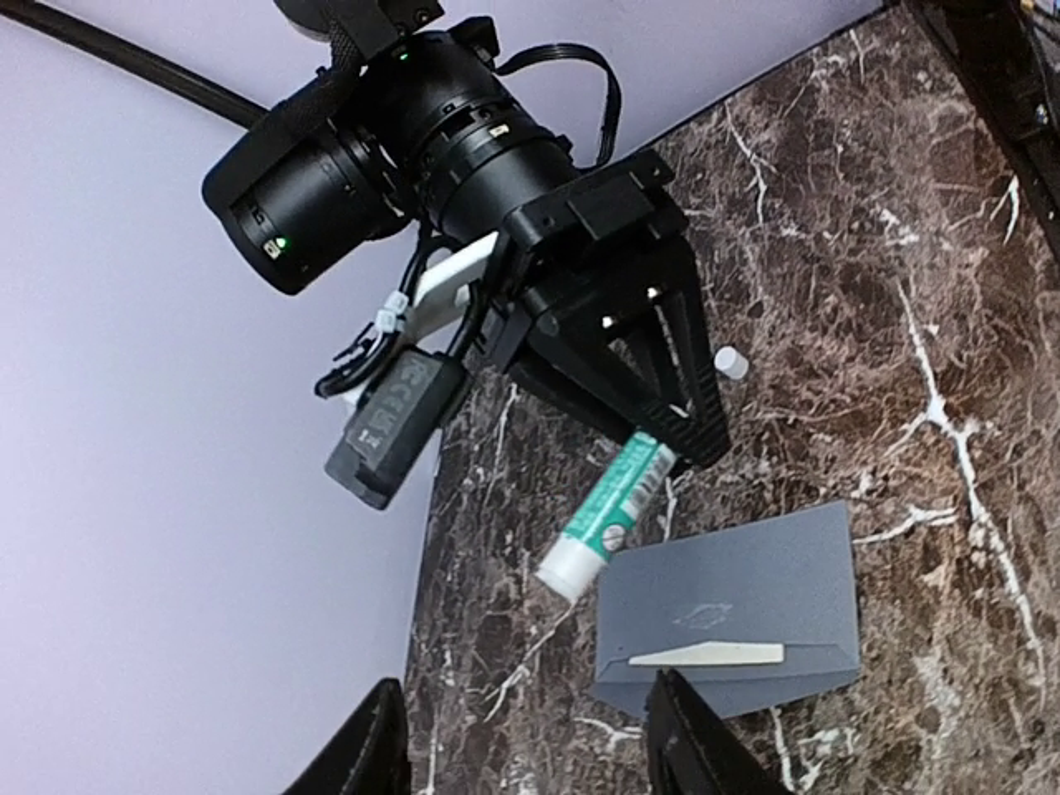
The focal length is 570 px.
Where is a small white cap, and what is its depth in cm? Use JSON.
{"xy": [568, 570], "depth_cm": 17.7}
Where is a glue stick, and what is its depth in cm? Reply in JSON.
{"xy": [598, 530], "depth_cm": 18.1}
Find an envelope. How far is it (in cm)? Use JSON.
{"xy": [752, 600], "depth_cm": 34.9}
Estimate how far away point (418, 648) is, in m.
0.636
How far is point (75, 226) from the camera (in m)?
0.532
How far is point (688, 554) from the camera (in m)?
0.405
